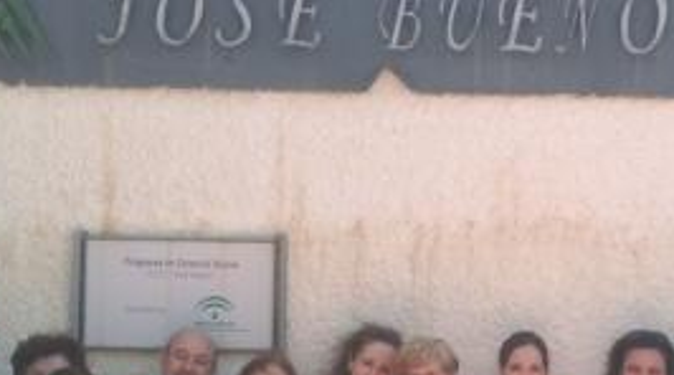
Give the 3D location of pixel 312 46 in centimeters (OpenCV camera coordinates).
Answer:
(-9, -53, 680)

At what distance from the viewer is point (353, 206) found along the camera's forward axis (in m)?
6.77

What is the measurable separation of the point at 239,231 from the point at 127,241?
0.41 meters

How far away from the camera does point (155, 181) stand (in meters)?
6.86

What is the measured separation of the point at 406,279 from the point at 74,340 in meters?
1.25

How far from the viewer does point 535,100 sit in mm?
6753

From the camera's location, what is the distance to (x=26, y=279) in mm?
6862

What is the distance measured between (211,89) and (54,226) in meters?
0.78

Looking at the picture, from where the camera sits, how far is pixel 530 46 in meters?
6.73

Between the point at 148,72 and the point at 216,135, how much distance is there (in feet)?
1.13

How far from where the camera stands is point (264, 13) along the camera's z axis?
6833mm

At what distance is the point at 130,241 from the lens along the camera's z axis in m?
6.79

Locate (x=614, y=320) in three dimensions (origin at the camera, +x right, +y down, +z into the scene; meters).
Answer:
(1.03, 0.49, 6.63)

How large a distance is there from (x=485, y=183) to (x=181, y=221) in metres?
1.15

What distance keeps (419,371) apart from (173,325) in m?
1.22

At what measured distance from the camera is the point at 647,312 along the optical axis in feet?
21.7

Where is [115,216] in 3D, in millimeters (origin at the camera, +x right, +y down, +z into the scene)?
(-830, 112, 6861)

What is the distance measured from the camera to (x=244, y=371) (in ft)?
19.2
